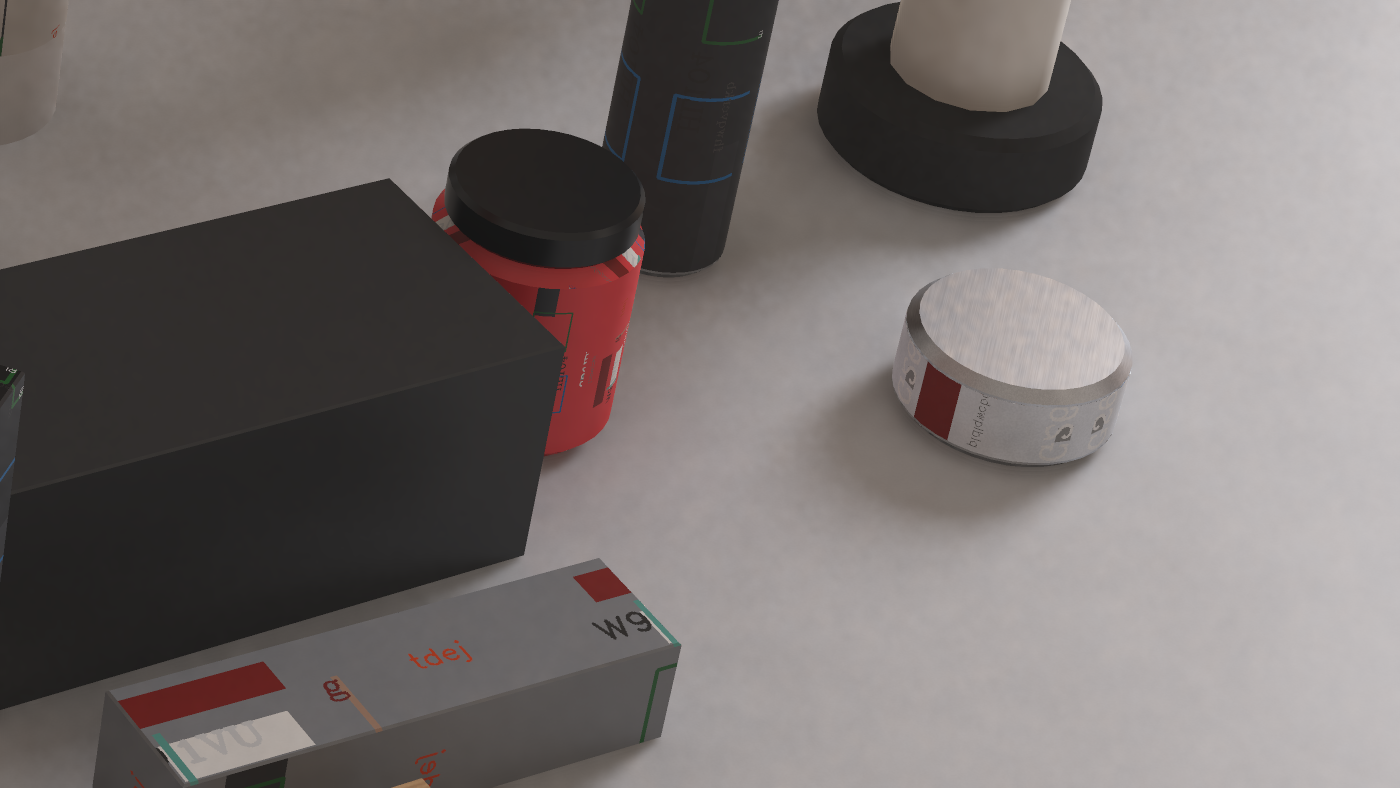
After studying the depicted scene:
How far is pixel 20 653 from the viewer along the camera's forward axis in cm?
148.0

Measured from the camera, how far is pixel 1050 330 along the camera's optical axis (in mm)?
1717

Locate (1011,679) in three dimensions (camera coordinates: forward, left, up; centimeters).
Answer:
(160.0, -10.7, -9.8)

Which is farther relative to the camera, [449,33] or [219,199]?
[449,33]

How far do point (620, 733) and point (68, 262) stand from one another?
9.43 inches

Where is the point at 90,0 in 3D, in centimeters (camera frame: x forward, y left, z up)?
(185.2, 24.1, 15.6)

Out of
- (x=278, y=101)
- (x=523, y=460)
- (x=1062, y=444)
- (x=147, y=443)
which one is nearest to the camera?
(x=147, y=443)

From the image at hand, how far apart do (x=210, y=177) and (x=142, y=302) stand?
0.238 meters

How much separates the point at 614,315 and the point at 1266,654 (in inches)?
10.13

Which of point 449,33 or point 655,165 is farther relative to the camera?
point 449,33

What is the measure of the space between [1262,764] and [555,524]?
25.7cm

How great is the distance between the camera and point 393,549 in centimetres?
156.2

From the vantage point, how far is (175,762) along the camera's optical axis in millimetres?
1423

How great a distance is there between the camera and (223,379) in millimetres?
1505

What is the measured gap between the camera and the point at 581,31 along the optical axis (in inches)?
74.85

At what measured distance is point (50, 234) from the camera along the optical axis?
1.714 m

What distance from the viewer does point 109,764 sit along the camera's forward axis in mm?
1454
